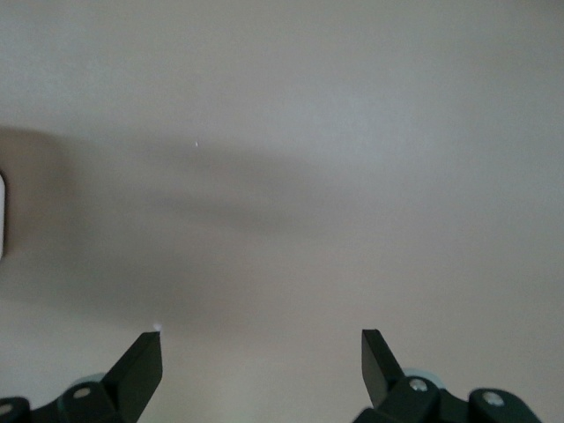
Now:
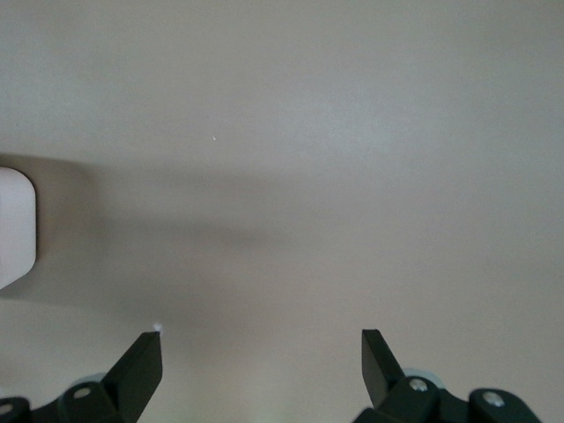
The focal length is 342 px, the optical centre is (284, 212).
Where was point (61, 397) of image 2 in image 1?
on the gripper
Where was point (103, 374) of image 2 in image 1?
on the gripper
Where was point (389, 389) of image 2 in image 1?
on the gripper
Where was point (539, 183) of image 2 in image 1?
[533, 220]
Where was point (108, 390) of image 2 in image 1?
on the gripper
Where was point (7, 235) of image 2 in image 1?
out of view
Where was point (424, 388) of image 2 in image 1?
on the gripper
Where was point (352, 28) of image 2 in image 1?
[351, 41]
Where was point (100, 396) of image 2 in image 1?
on the gripper
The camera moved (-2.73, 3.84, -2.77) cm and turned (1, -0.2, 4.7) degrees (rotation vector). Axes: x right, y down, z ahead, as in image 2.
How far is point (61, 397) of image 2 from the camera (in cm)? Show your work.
Same point in image 1: it moves with the camera, so can't triangulate
Depth by eye ≈ 10.3 cm
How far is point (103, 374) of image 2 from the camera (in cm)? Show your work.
Same point in image 1: it moves with the camera, so can't triangulate
Depth by eye ≈ 65.5 cm
